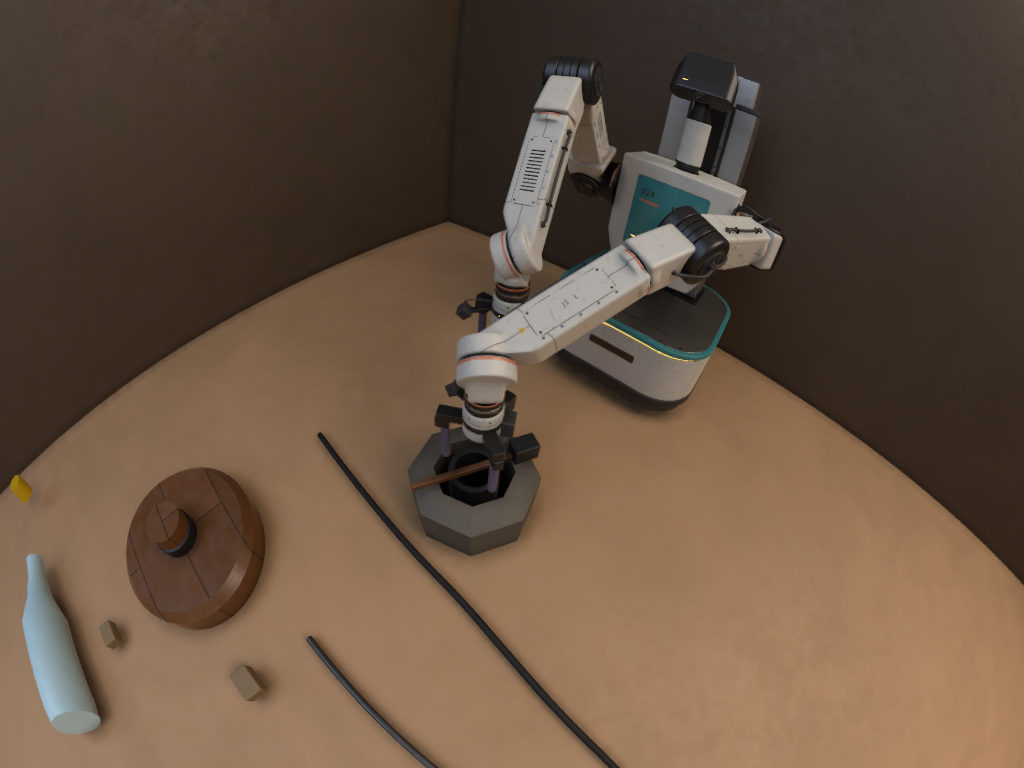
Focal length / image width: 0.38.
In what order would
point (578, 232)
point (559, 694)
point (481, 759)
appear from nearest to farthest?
point (481, 759), point (559, 694), point (578, 232)

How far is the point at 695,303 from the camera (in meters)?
1.08

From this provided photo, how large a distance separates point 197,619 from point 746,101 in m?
1.72

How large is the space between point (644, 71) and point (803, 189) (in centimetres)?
66.9

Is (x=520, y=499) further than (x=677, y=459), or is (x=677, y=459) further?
(x=677, y=459)

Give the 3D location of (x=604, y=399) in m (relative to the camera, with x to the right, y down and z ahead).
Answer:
(0.275, 0.046, 1.125)

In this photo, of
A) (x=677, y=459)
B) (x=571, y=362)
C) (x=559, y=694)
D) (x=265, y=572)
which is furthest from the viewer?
(x=571, y=362)

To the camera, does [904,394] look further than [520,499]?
Yes

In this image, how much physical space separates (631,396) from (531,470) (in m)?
0.42

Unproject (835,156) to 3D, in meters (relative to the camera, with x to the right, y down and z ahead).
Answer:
(0.998, -0.702, 0.740)

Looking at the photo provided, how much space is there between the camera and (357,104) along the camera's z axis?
116.8 centimetres

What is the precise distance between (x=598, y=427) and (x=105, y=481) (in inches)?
59.96

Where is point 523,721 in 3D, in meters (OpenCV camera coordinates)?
(0.021, 0.619, 0.517)

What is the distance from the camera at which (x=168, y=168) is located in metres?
0.74

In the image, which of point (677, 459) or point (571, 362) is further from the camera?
point (571, 362)

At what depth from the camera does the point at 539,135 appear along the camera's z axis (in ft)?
1.86

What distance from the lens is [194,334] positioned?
3.693ft

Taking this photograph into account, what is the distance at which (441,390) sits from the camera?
1.09 m

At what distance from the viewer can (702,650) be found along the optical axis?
61.9 cm

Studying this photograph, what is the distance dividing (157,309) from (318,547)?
107.3 cm

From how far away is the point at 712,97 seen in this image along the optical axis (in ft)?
1.94

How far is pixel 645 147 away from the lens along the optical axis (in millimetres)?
1151

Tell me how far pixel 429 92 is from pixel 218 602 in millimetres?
1969
